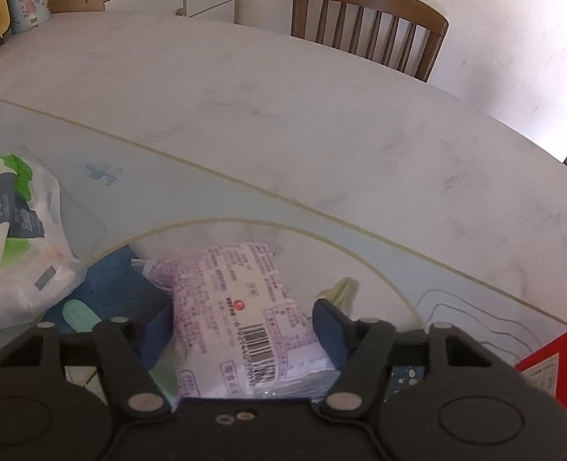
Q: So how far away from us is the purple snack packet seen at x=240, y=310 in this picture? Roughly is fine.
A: 14 centimetres
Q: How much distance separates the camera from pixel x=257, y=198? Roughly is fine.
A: 23 centimetres
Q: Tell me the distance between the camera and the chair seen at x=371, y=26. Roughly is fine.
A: 84 centimetres
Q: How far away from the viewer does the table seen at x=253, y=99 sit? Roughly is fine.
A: 31 centimetres
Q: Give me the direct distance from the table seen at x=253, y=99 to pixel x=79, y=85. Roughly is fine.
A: 20 centimetres
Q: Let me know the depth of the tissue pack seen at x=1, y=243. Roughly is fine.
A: 12 centimetres
